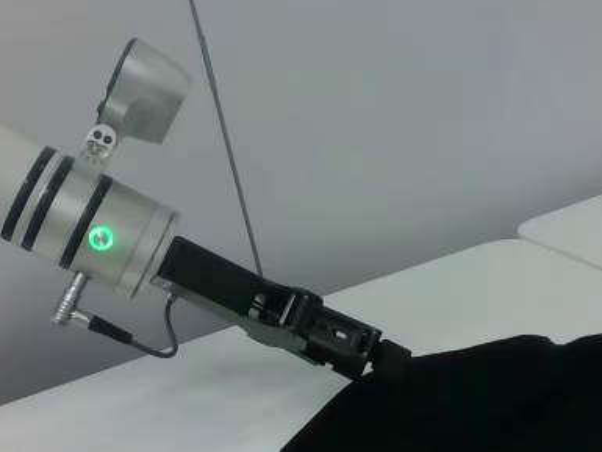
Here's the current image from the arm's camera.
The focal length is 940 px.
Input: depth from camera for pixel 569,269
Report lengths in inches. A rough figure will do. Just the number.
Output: 28
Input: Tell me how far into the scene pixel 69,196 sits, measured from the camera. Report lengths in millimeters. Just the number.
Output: 493
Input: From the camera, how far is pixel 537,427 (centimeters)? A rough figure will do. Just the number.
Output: 50
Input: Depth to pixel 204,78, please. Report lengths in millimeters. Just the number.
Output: 781
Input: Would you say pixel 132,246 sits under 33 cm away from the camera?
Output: No.
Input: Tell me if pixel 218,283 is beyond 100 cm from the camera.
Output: No.
